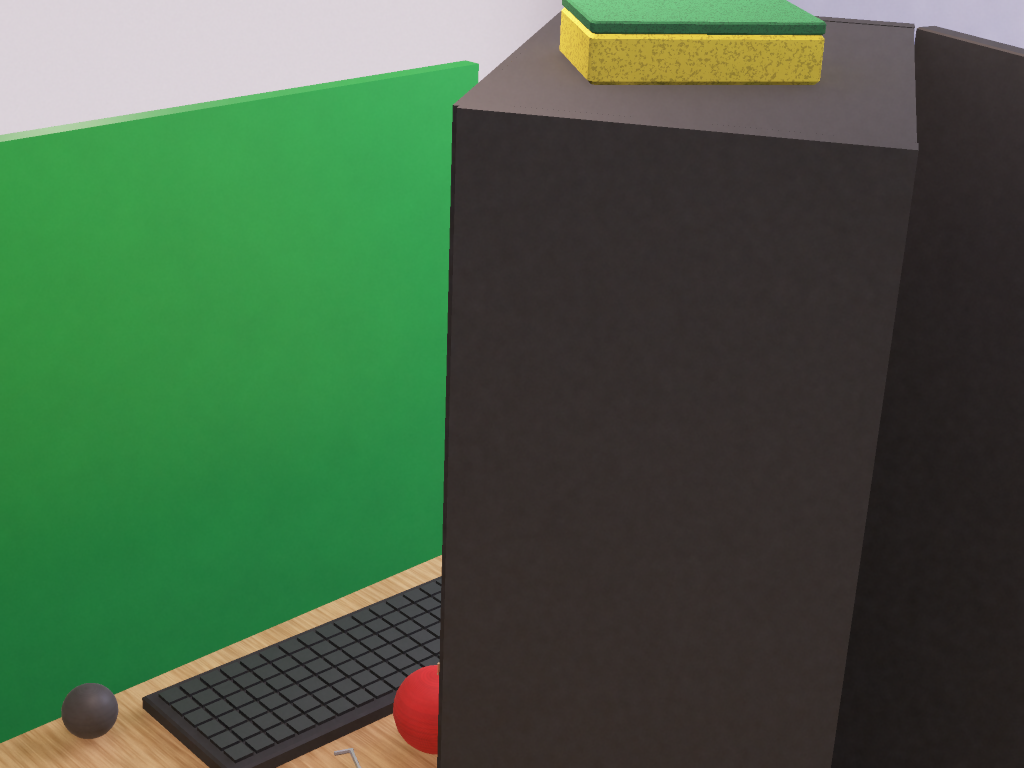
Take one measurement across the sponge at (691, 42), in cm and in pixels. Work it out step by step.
True size ≈ 12.8 cm
Endpoints: (560, 42), (823, 42)
Size in pixels = 823 - 560 = 263 px
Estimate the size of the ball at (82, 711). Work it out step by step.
True size ≈ 4.2 cm
Endpoints: (61, 711), (117, 711)
Size in pixels = 117 - 61 = 56 px
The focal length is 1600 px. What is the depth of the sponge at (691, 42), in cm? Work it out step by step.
Distance from the camera = focal length * true size / size in pixels = 1600 * 12.8 / 263 = 77.9 cm
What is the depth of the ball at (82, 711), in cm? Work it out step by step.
Distance from the camera = focal length * true size / size in pixels = 1600 * 4.2 / 56 = 120.0 cm
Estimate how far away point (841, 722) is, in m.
1.083
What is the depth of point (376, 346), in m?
1.654
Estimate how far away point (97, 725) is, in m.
1.220
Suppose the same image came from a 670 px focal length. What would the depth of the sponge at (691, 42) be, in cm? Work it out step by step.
Distance from the camera = focal length * true size / size in pixels = 670 * 12.8 / 263 = 32.6 cm
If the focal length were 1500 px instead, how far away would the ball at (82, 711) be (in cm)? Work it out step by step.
Distance from the camera = focal length * true size / size in pixels = 1500 * 4.2 / 56 = 112.5 cm
